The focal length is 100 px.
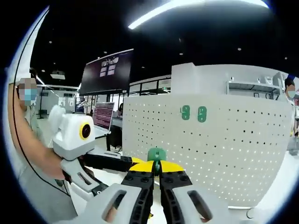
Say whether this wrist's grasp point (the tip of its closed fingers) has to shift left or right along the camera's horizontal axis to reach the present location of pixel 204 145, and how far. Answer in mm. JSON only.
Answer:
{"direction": "right", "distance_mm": 129}

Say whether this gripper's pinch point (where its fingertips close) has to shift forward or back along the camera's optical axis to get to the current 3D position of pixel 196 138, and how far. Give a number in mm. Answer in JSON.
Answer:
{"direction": "forward", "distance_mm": 136}

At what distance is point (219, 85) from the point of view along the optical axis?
215.9cm

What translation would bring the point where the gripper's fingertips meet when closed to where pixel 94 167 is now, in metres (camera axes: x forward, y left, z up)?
(0.014, 0.127, -0.045)

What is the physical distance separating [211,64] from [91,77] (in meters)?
3.073

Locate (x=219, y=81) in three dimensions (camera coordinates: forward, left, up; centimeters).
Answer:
(215.3, -174.5, 90.4)

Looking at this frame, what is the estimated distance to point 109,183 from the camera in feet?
1.006

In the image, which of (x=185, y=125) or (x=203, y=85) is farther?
(x=203, y=85)

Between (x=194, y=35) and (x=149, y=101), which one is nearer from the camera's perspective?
(x=149, y=101)

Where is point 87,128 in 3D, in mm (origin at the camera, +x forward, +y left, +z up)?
(125, 104, -21)

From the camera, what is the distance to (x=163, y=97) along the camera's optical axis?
34.1cm

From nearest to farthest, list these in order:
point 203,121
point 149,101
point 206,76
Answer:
point 203,121
point 149,101
point 206,76

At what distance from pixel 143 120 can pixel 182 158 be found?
21.3 cm

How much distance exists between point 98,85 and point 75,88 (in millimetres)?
5429

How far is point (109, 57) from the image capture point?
2.178 ft

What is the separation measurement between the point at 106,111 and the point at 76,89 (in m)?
5.486

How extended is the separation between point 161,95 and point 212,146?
23.7cm

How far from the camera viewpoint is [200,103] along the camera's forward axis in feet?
0.848

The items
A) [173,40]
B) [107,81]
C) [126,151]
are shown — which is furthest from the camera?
[173,40]

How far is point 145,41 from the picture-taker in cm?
207.4

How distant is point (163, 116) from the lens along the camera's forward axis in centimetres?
34.1

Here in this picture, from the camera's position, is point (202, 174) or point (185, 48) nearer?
point (202, 174)

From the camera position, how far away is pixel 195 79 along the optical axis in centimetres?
255.9

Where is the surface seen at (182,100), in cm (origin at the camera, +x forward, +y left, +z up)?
(29.5, -8.4, 4.4)

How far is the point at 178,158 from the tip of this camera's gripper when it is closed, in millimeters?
205

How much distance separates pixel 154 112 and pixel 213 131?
217 mm

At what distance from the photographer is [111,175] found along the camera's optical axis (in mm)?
370
